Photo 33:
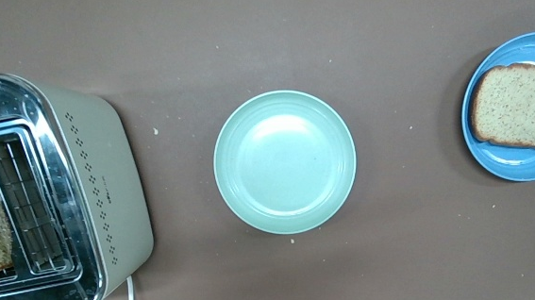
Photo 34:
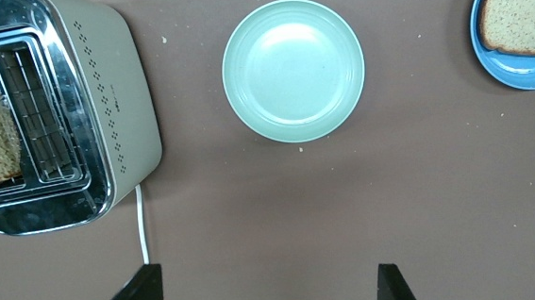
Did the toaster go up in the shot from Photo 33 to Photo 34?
yes
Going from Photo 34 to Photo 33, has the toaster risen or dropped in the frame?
dropped
